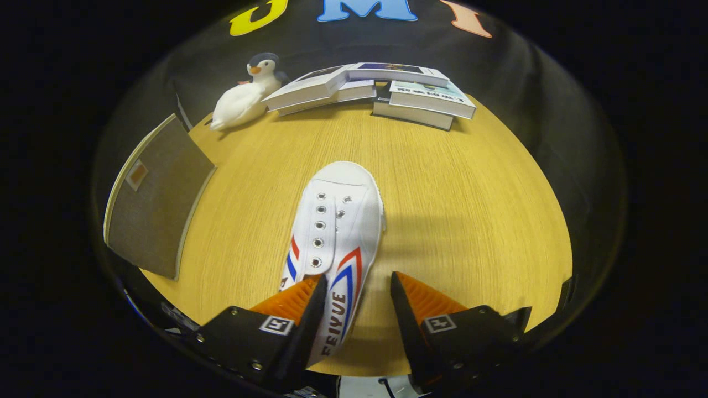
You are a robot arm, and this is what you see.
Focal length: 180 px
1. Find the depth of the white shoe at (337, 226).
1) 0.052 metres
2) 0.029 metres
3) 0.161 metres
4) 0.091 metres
3
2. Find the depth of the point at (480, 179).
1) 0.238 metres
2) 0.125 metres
1
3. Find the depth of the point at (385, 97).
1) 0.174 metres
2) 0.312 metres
2
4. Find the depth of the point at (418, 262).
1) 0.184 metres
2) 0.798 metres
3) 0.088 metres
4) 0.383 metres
1
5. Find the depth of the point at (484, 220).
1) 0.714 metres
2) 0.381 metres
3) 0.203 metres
3
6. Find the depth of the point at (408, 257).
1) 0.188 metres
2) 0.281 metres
1
